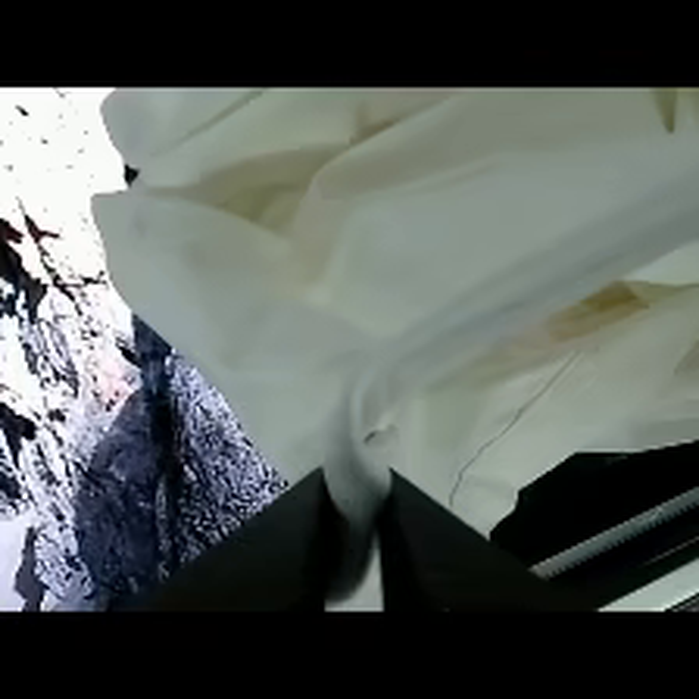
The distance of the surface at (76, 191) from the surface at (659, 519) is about 0.38m.
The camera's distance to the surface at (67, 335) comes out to 0.34m.
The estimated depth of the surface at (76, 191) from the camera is 0.33m.
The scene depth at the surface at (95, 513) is 0.37m.
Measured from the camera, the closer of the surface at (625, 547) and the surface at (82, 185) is the surface at (82, 185).
